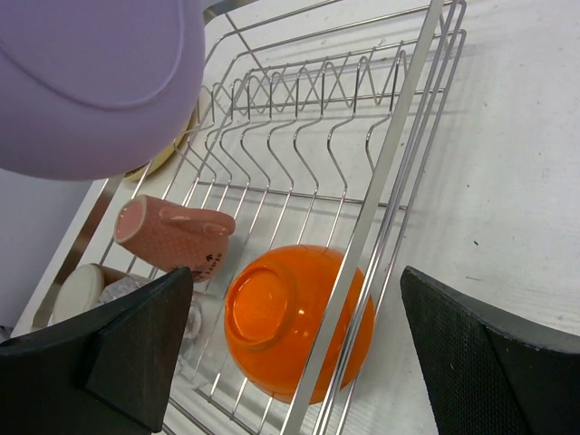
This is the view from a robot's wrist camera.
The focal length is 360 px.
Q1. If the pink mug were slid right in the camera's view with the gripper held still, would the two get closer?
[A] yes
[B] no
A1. [A]

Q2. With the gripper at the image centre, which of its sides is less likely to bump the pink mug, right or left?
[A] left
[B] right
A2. [B]

